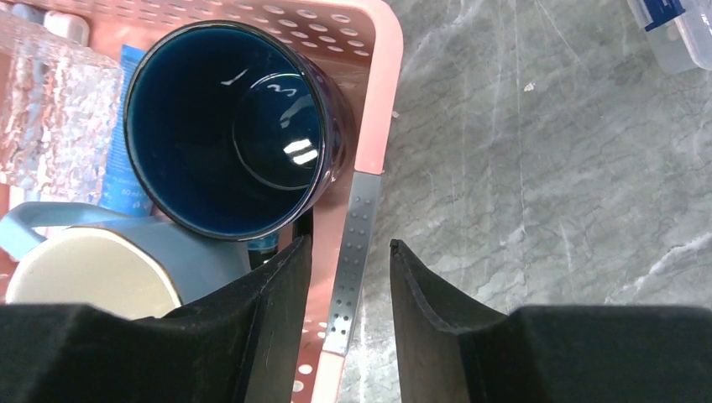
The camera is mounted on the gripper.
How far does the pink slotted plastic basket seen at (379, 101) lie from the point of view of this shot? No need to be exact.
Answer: 136 millimeters
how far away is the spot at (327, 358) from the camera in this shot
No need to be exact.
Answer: 157 millimeters
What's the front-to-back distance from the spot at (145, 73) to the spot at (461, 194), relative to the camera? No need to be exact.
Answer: 76 millimeters
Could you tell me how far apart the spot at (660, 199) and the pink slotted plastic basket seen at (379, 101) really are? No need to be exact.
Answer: 174 millimeters
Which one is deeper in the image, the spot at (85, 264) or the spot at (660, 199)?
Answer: the spot at (660, 199)
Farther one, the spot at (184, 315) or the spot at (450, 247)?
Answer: the spot at (450, 247)
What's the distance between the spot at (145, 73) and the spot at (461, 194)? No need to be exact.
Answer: 170 millimeters
